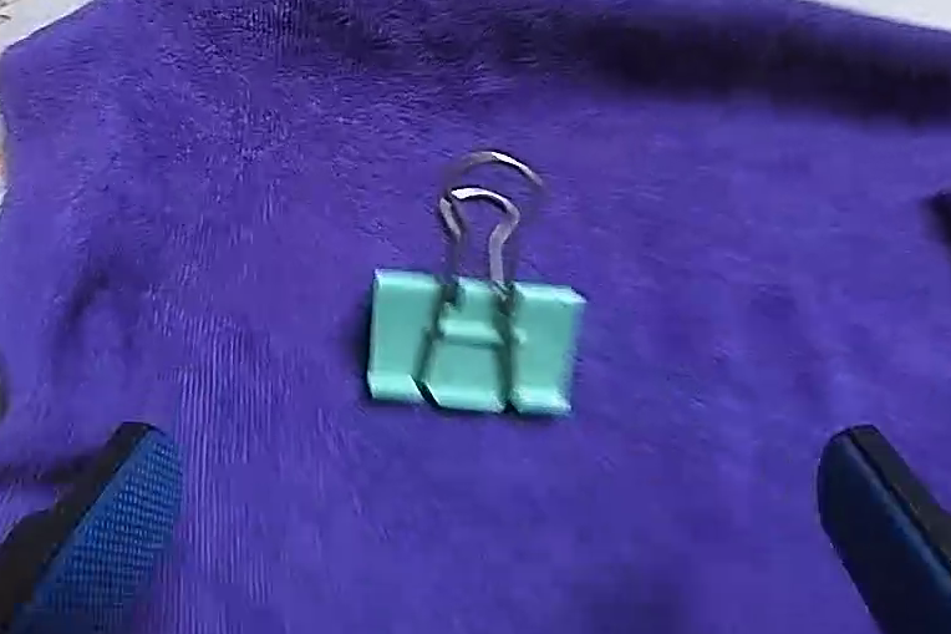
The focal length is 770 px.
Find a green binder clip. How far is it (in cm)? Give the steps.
Pixel: (459, 339)
Endpoints: (393, 270), (578, 294)
Span in pixels = sqrt((578 - 393)^2 + (294 - 270)^2) = 187 px
True span ≈ 3.7 cm
Depth = focal length * true span / span in pixels = 770 * 3.7 / 187 = 15.2 cm
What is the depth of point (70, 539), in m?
0.077
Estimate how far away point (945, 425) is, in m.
0.169
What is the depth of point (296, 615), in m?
0.132
